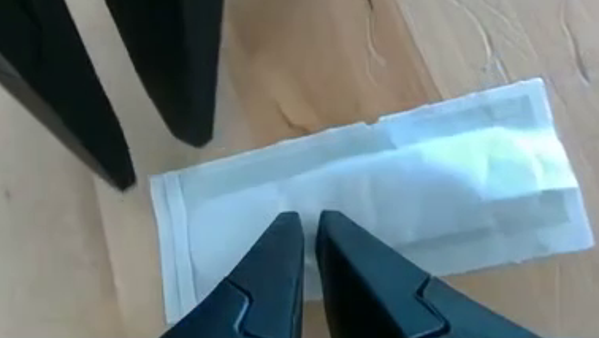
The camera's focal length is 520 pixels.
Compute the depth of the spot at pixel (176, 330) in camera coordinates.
2.4 in

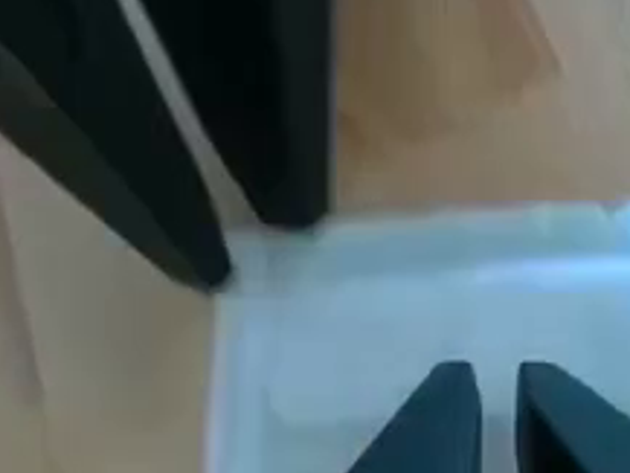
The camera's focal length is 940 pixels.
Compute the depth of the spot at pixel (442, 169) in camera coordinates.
5.0 in

